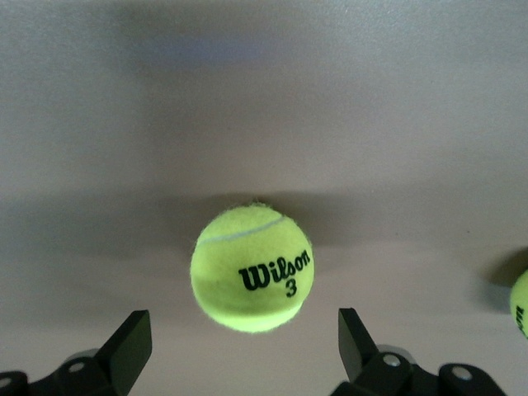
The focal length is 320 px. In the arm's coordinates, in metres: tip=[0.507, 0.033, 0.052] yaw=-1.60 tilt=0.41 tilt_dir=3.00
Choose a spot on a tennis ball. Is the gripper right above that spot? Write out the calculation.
Tennis ball: at (252, 261)
Spot straight below the gripper: (244, 315)
Gap right in the image ~ 0.004 m
Gap up in the image ~ 0.034 m
Image right, in the arm's axes = (cos(yaw), sin(yaw)) = (cos(-1.60), sin(-1.60)) = (-0.029, -1.000)
Image up, in the arm's axes = (-sin(yaw), cos(yaw)) = (1.000, -0.029)
Move = gap right * image right + gap up * image up = 0.004 * (-0.029, -1.000) + 0.034 * (1.000, -0.029) = (0.034, -0.005) m
New position = tip + move = (0.507, 0.033) + (0.034, -0.005) = (0.541, 0.028) m
Length of the move = sqrt(0.034**2 + (-0.005)**2) = 0.034 m
Lined up (within 0.02 m)? 0.034 >= 0.02, so no
